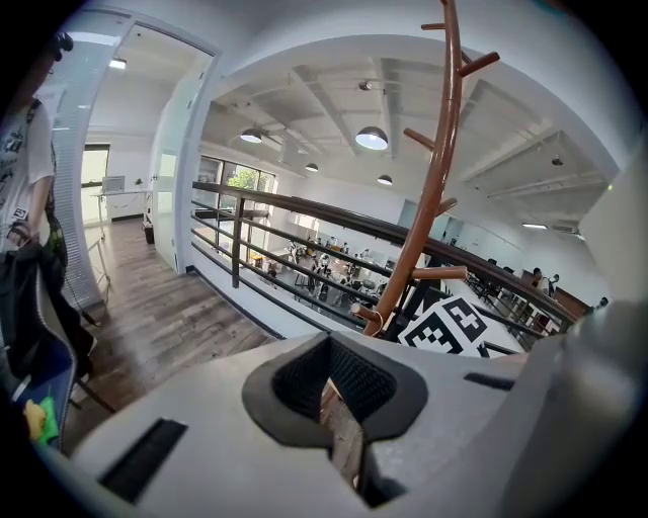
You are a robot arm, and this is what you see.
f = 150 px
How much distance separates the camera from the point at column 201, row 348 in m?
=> Approx. 0.8 m
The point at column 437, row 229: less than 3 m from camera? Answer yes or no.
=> No
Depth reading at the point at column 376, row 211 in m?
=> Approx. 6.3 m
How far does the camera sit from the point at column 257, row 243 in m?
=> Approx. 6.8 m
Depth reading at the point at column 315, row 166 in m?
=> Approx. 5.7 m
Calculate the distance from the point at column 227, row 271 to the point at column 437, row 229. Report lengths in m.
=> Approx. 7.3 m
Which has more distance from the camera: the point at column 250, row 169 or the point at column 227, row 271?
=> The point at column 250, row 169
